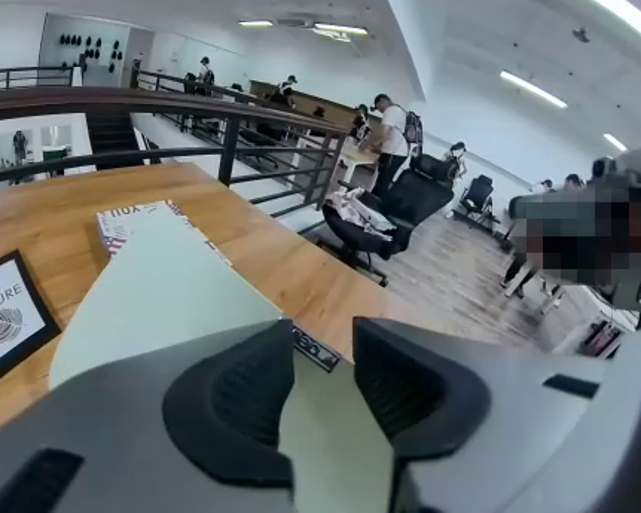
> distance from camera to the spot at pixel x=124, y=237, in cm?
33.0 centimetres
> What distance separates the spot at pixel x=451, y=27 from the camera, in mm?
2371 millimetres
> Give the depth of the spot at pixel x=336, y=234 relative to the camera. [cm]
143.4 centimetres
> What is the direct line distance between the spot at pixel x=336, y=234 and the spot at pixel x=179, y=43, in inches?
280.0 inches
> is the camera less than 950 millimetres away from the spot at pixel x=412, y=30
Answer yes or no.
no
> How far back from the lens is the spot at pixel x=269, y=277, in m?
0.453 metres
